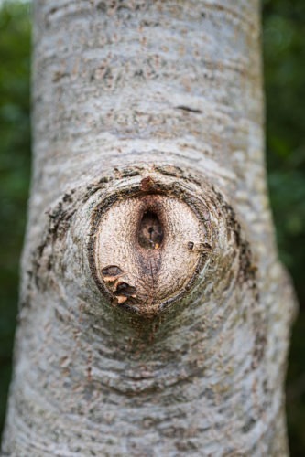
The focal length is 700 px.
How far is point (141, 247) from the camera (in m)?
0.504
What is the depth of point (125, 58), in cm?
58.8
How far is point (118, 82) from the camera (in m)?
0.585
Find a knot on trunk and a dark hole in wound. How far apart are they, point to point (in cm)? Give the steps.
Knot on trunk: at (147, 245), depth ≈ 51.2 cm
Dark hole in wound: at (150, 231), depth ≈ 51.6 cm
Difference across the image ≈ 1.0 cm
Depth difference = 51.6 − 51.2 = 0.4 cm
Straight-line distance = √(difference across the image² + depth difference²) = √(1.0² + 0.4²) = 1.1 cm
